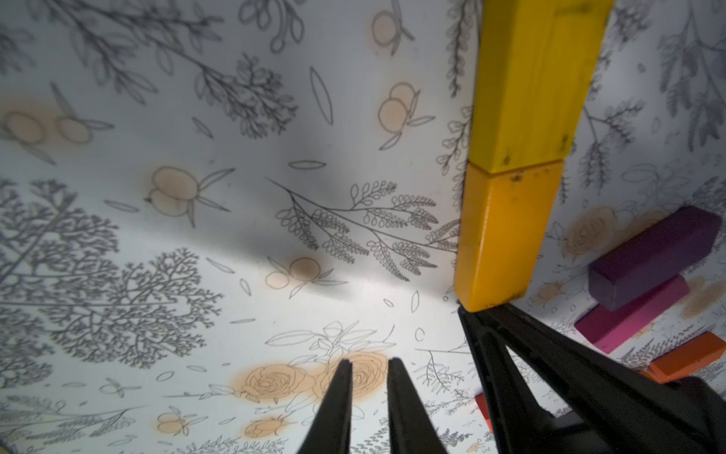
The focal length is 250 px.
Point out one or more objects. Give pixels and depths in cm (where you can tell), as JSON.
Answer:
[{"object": "purple block", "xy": [651, 251], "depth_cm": 13.1}, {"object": "magenta block", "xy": [632, 311], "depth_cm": 15.4}, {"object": "orange block", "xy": [688, 358]}]

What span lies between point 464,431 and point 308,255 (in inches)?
8.86

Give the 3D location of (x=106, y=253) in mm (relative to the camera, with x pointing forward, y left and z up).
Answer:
(77, 79, -8)

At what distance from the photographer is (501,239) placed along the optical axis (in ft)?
0.308

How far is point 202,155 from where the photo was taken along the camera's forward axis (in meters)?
0.071

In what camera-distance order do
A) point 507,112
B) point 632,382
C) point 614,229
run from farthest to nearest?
point 614,229, point 632,382, point 507,112

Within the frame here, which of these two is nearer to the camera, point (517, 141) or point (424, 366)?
point (517, 141)

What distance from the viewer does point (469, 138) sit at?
8.8 centimetres

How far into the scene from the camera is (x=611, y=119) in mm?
98

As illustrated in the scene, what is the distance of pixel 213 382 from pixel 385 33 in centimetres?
14.4

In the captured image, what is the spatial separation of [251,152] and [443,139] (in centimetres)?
6.1

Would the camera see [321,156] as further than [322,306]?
No

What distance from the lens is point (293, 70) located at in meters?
0.066

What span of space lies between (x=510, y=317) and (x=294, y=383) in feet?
0.355

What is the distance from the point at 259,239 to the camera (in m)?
0.087

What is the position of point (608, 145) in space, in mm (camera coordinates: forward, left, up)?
(104, -99, 31)

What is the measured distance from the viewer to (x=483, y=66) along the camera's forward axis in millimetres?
74

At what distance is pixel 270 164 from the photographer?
7.6 cm
